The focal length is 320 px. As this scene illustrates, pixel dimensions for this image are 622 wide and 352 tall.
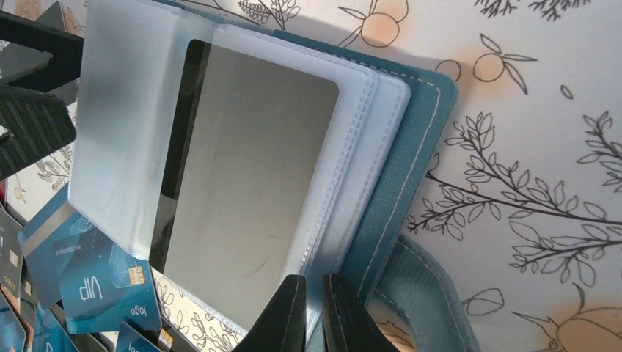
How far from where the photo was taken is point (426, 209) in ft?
0.279

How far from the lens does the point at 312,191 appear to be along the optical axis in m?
0.088

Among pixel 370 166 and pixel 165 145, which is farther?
pixel 165 145

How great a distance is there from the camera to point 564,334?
0.073m

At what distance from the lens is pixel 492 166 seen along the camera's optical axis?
77 millimetres

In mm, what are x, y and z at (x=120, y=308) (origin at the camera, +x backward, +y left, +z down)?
(-158, 97, 66)

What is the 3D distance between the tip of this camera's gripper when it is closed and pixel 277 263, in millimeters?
15

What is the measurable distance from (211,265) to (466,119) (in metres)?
0.090

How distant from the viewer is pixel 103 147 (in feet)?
0.419

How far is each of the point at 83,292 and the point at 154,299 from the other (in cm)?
6.1

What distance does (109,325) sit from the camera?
164 mm

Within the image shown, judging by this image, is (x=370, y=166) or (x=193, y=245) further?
(x=193, y=245)

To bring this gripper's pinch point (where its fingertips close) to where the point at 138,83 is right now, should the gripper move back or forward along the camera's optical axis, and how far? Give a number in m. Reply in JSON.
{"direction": "forward", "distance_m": 0.018}

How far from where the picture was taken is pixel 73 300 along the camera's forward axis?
17.8 cm

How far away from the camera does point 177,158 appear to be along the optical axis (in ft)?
0.355

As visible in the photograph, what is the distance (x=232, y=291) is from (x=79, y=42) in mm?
135

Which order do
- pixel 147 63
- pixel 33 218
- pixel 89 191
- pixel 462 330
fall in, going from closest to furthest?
1. pixel 462 330
2. pixel 147 63
3. pixel 89 191
4. pixel 33 218

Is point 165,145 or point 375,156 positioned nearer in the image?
point 375,156

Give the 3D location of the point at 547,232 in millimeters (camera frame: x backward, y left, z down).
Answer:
(-72, -55, 12)

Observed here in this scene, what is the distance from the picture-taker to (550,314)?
7.4 centimetres

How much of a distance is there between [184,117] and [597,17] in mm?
110

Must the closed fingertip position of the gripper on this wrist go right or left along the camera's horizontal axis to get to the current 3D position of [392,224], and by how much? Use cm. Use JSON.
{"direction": "right", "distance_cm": 2.0}

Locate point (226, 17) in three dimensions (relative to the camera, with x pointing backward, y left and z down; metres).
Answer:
(-0.112, 0.031, -0.058)

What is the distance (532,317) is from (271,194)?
74 mm

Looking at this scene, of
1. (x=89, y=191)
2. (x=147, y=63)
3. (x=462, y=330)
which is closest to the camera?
(x=462, y=330)

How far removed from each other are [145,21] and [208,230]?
7.5 cm

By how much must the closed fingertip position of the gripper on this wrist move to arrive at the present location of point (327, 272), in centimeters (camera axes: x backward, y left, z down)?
(0.4, -0.2, -0.7)
